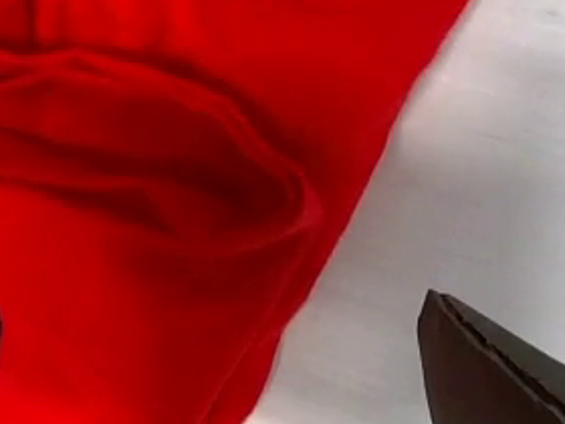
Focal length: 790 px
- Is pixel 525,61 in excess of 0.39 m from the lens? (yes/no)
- No.
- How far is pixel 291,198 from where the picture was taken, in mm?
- Roughly 182 mm.
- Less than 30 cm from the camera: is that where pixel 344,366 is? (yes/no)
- Yes.
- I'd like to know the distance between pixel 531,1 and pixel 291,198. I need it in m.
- It's about 0.068 m.
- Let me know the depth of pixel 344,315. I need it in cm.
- 21.4 cm.
